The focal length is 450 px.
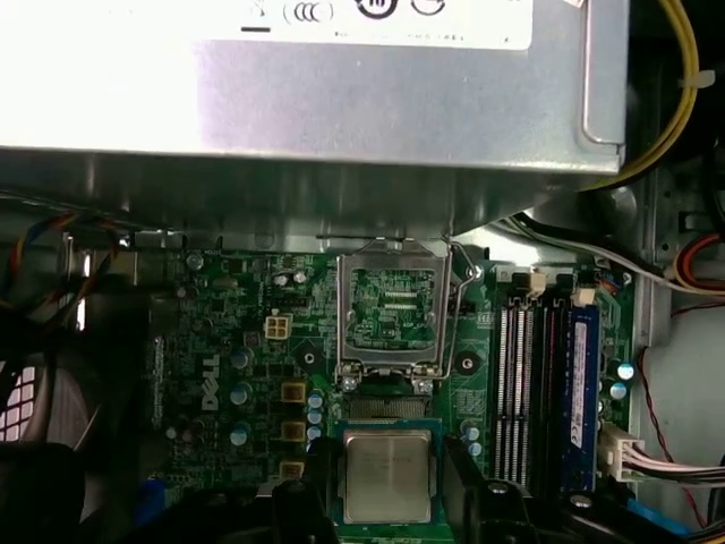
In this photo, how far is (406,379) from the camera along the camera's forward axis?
8.37 inches

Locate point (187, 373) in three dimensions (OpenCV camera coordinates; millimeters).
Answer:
(-83, 46, 212)

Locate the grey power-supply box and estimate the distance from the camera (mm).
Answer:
(340,102), 71 mm

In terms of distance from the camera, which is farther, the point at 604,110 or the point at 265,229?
the point at 265,229

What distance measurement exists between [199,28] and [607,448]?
21.7cm

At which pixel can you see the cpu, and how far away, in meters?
[386,475], 0.150 meters

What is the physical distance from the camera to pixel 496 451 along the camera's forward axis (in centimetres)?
21.3

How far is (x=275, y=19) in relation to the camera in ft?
0.231

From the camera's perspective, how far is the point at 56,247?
0.538 feet

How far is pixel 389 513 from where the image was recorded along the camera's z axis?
15.1 centimetres

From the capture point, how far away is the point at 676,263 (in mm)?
194

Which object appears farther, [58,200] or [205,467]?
[205,467]

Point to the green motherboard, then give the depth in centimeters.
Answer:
(245, 339), 20.8 centimeters

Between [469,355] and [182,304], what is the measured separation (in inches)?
5.46

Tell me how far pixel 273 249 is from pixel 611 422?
18.2 cm

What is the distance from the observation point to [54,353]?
0.129 metres

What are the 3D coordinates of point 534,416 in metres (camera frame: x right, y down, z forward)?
(0.081, 0.065, 0.210)

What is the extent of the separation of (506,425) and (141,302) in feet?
0.571

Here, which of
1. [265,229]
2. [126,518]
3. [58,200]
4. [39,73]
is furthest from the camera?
[265,229]

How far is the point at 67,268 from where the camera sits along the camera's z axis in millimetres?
171
